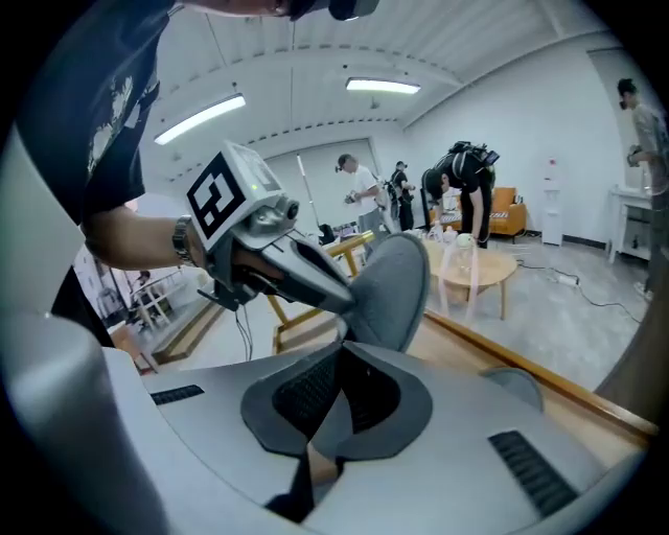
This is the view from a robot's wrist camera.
(1) Which one's nearer, point 299,143 or point 231,199?
Solution: point 231,199
(2) How much farther off is point 346,222 than point 238,358? Round it.
Solution: 2.2m
(3) Let me know the depth of point 433,164. Round it.
Solution: 2.9m
(4) Find the real distance, not the image one, between point 299,143 and point 346,222. Round it.
Solution: 2.0m
